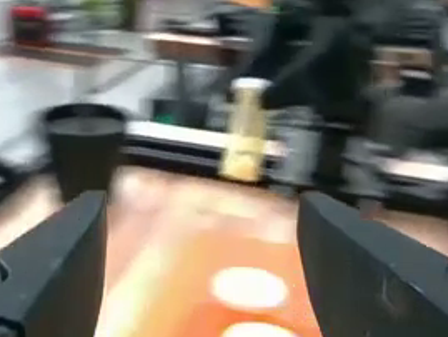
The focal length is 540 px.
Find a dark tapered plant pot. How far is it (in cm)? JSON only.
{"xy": [84, 127], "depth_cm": 65.5}
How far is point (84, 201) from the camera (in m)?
0.099
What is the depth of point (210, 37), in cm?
183.7
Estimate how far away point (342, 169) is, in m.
0.697
